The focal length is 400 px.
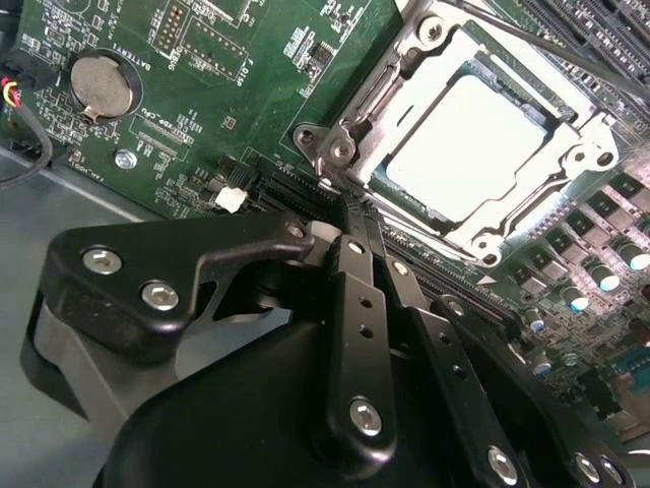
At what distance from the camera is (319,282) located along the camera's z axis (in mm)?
111

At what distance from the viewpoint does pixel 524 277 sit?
0.173m

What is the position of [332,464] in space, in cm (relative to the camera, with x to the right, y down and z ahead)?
(0.1, 3.3, 6.0)

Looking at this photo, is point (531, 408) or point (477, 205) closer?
point (531, 408)

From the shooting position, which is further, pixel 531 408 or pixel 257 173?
pixel 257 173

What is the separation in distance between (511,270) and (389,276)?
0.089 meters

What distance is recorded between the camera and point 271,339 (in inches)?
3.14

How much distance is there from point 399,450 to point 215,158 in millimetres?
120

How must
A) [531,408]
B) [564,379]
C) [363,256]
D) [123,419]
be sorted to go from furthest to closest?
[564,379] > [363,256] > [531,408] > [123,419]

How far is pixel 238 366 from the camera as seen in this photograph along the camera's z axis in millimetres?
69

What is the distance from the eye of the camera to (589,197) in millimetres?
156

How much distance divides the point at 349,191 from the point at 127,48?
0.294 feet

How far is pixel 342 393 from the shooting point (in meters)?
0.065

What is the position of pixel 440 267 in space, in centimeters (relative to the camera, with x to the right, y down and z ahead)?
(5.1, 1.1, 17.7)

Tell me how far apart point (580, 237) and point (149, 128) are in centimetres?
17.1

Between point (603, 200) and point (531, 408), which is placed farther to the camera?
point (603, 200)

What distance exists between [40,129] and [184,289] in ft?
0.325

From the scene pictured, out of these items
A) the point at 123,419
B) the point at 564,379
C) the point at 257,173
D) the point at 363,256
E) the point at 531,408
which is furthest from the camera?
the point at 564,379

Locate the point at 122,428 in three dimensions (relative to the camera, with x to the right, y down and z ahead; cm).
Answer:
(-2.8, 2.6, 5.6)

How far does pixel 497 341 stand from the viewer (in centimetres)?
10.9

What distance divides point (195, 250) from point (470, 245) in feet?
0.383

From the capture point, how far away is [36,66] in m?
0.129

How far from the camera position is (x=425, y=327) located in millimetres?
93
